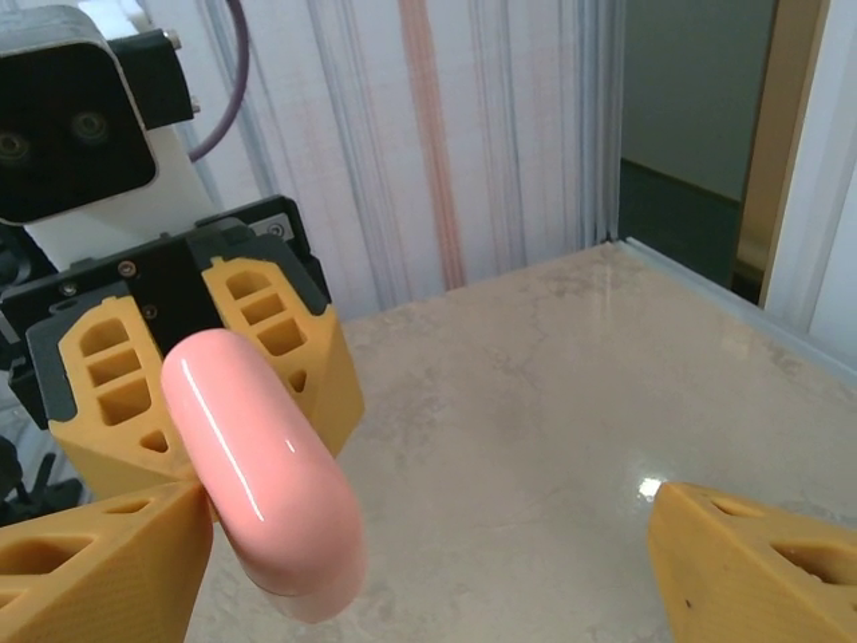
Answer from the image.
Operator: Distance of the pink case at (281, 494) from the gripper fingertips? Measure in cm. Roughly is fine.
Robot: That's about 3 centimetres.
